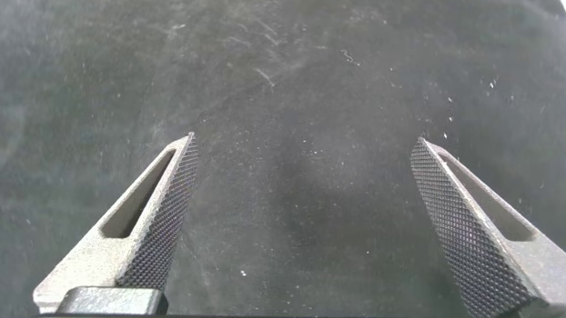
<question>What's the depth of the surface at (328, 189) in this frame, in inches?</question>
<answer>About 8 in.</answer>
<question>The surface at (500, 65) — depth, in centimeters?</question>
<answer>About 25 cm.</answer>
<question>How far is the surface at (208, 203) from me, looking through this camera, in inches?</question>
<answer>About 8 in.</answer>
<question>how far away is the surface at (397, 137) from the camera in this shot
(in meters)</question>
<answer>About 0.22 m.</answer>
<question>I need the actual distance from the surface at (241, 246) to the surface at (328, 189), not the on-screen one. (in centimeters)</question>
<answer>About 7 cm.</answer>
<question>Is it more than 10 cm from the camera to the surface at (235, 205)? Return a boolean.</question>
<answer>True</answer>
